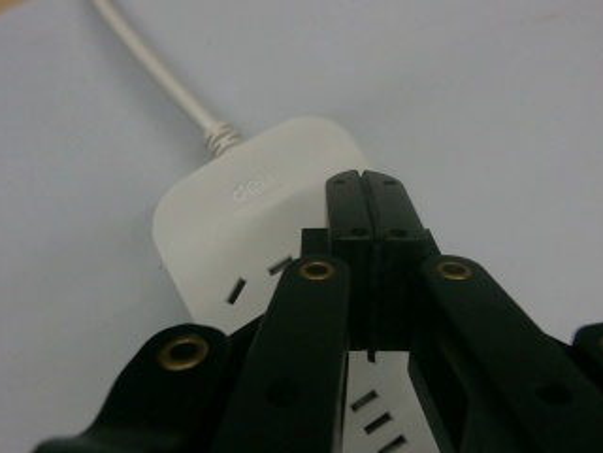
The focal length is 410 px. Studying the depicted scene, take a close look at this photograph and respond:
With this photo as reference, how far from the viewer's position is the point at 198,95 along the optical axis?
0.178m

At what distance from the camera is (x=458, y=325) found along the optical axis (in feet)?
0.200

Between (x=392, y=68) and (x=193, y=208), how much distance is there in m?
0.106

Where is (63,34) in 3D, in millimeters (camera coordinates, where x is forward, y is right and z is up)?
(192, -107, 86)

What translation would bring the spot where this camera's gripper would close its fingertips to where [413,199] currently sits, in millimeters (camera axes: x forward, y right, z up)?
(43, 25, 12)

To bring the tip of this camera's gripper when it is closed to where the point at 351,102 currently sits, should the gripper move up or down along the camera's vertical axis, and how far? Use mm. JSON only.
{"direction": "up", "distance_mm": 54}

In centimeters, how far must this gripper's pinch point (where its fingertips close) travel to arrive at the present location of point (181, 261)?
5.4

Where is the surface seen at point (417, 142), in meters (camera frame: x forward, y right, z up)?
(0.161, 0.047, 0.034)

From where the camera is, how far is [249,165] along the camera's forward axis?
127mm

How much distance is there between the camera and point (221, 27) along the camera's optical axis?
18.8 centimetres

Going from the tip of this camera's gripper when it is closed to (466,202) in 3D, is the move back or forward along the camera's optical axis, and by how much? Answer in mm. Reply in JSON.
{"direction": "forward", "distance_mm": 41}

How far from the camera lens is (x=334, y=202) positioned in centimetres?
9.3

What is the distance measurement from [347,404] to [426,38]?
15.3 cm

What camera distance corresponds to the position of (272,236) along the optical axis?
12.0cm

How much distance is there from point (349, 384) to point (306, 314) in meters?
0.051

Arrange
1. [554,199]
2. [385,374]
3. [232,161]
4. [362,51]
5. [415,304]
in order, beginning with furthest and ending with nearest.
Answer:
[362,51] > [554,199] > [232,161] > [385,374] > [415,304]

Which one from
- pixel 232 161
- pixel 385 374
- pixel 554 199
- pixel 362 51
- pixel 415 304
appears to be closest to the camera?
pixel 415 304

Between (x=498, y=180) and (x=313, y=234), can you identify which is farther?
(x=498, y=180)

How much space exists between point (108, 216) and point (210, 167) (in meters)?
0.058

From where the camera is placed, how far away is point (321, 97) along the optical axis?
172mm

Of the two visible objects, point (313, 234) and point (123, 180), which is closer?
point (313, 234)

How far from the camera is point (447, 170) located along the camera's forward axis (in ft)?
0.511

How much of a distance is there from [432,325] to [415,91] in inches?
4.97

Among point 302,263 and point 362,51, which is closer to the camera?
point 302,263

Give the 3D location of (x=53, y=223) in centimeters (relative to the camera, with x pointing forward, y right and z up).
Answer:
(16.2, -9.4, 0.1)

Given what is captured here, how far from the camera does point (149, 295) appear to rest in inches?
5.90

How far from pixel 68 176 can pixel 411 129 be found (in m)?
0.138
